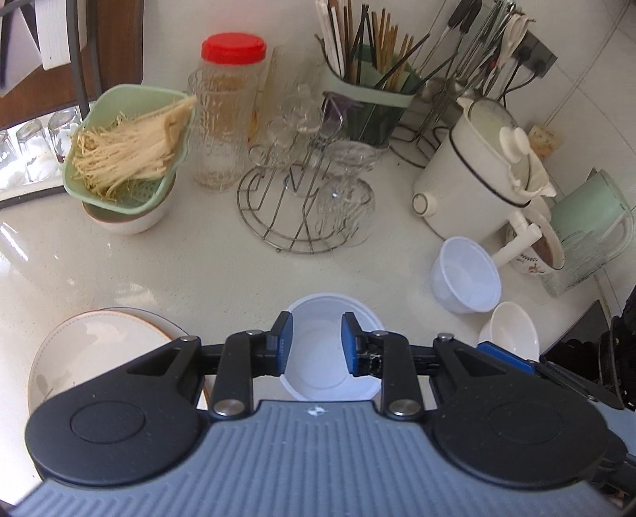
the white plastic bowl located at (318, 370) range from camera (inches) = 11.7
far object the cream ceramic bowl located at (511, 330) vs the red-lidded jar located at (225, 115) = cream ceramic bowl
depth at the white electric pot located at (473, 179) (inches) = 14.2
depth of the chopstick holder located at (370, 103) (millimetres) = 418
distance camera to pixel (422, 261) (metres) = 0.420
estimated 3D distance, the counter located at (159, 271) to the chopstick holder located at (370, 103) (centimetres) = 37.7
